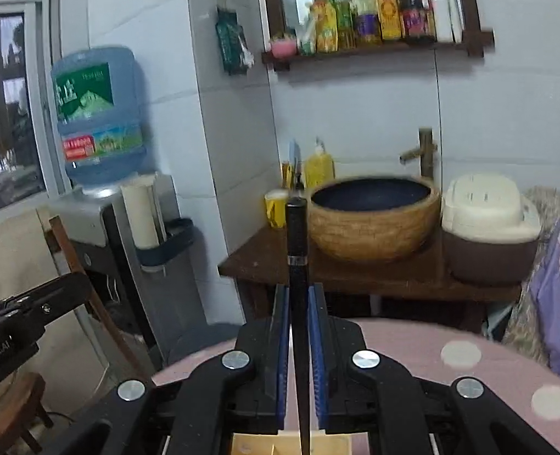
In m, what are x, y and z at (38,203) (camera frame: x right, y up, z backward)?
(-0.783, 0.063, -0.884)

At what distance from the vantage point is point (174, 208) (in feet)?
3.282

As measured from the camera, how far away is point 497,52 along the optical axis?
0.769 metres

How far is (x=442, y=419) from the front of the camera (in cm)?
6.4

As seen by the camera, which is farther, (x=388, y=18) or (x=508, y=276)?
(x=388, y=18)

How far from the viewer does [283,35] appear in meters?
0.995

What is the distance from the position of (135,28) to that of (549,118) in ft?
4.326

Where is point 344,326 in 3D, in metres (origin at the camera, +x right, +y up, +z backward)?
(0.019, -0.031, -0.099)

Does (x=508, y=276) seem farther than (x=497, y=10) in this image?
No

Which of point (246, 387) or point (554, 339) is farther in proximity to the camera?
point (554, 339)

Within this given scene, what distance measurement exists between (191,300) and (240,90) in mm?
705

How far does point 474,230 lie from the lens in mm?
579

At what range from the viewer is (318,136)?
3.745 ft

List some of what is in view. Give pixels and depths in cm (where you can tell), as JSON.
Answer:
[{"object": "black chopstick", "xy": [297, 250], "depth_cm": 11.2}, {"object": "pink table", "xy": [543, 430]}]

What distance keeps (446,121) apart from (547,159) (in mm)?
378

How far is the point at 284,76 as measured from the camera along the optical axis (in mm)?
1108

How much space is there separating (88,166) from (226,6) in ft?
2.049

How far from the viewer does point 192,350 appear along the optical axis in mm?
969
